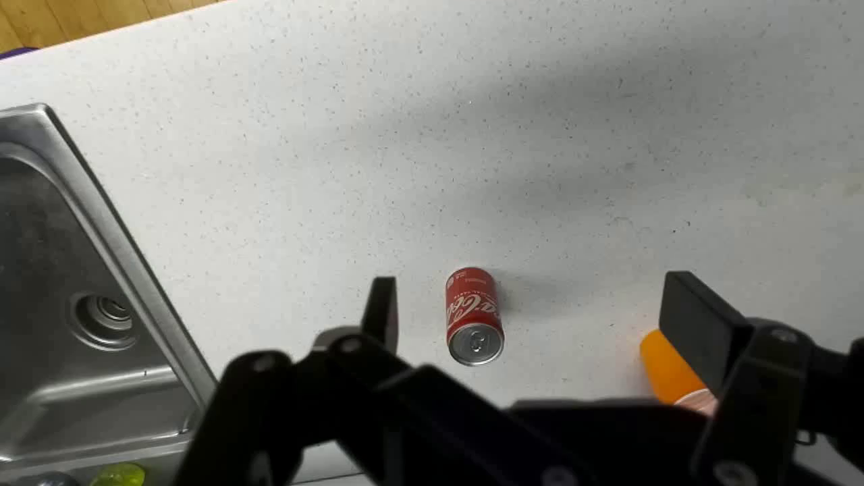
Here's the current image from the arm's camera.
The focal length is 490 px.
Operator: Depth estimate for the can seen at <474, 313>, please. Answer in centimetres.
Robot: 47.8 centimetres
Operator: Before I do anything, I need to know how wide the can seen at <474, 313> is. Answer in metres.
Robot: 0.052 metres
